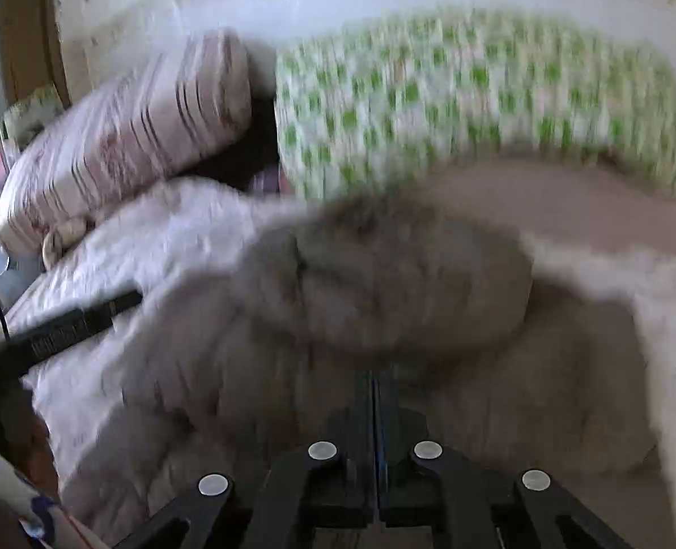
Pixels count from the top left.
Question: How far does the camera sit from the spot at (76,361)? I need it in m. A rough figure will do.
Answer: About 0.37 metres.

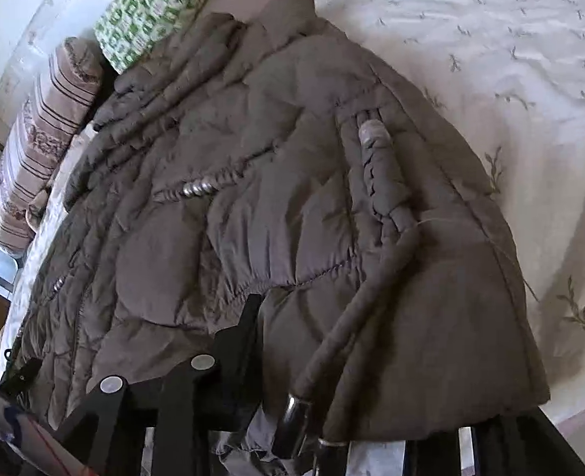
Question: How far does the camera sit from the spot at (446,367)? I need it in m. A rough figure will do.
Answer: About 0.06 metres.

